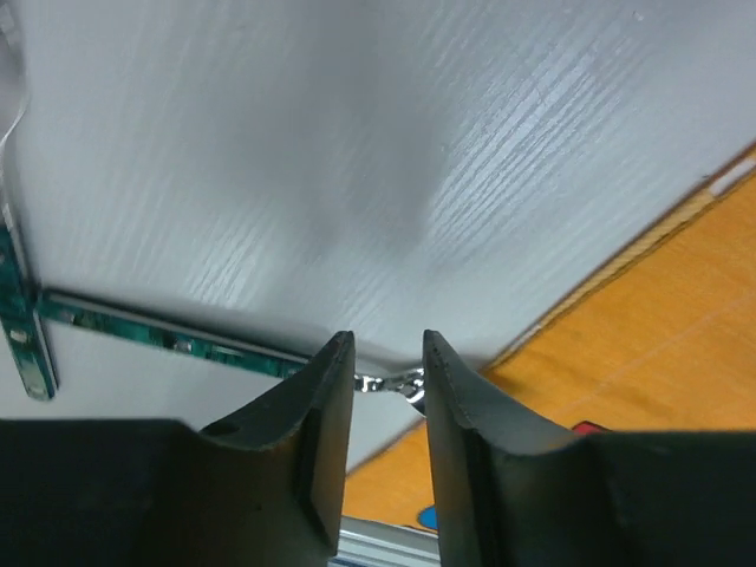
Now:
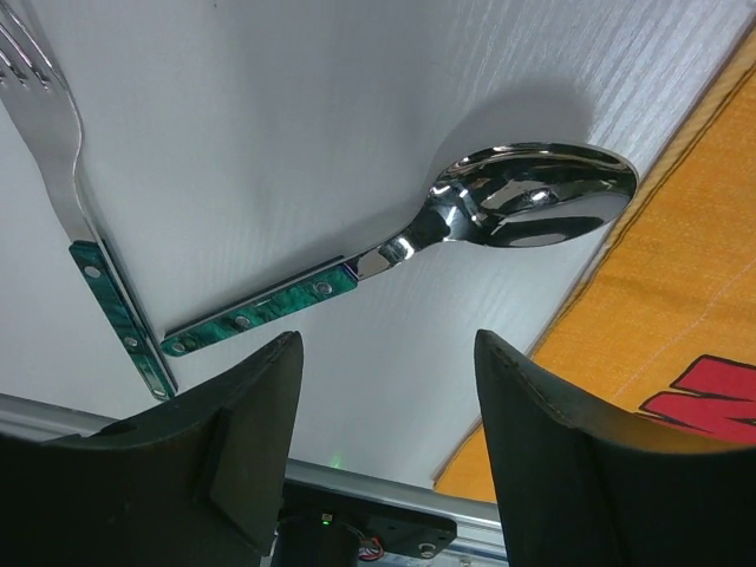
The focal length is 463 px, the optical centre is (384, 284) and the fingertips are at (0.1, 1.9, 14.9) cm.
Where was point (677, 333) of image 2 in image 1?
[570, 402]
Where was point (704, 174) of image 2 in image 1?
[630, 288]
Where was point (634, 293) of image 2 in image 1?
[549, 367]
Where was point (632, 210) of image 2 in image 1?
[568, 303]
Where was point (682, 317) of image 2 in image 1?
[578, 390]
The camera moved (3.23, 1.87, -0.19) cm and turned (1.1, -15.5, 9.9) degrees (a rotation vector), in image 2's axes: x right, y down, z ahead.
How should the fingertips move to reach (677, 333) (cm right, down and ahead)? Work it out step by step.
Same point in image 1: (570, 402)
Lens distortion: small
Without the rotation = (570, 402) rotated by (-1.1, 15.5, -9.9) degrees = (762, 381)
Shift in x = 762 - 677 = 85 px
Pixels from centre = 762 - 384 = 378 px
Depth = (focal length * move right - pixels from centre * move ahead) / shift = (463 * 3.23 - 378 * (-0.19)) / 85 = (1495.49 - (-71.82)) / 85 = 1567.31 / 85 = 18.4 cm
Right of the camera: about 11.8 cm
Down from the camera: about 2.0 cm
From the fingertips = (right, down, depth) - fingertips = (11.8, 2.0, 18.4) - (0.1, 1.9, 14.9) = (11.7, 0.1, 3.5) cm
Would the fingertips close on that exact spot? no
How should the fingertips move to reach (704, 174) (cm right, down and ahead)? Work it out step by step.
Same point in image 1: (630, 288)
Lens distortion: small
Without the rotation = (630, 288) rotated by (-1.1, 15.5, -9.9) degrees = (819, 235)
Shift in x = 819 - 704 = 115 px
Pixels from centre = 819 - 384 = 435 px
Depth = (focal length * move right - pixels from centre * move ahead) / shift = (463 * 3.23 - 435 * (-0.19)) / 115 = (1495.49 - (-82.65)) / 115 = 1578.14 / 115 = 13.7 cm
Right of the camera = (x - centre x) * depth / focal length = (704 - 384) * 13.7 / 463 = 9.5 cm
Down from the camera = (y - centre y) * depth / focal length = (174 - 284) * 13.7 / 463 = -3.3 cm
From the fingertips = (right, down, depth) - fingertips = (9.5, -3.3, 13.7) - (0.1, 1.9, 14.9) = (9.4, -5.2, -1.2) cm
Would the fingertips close on that exact spot? no
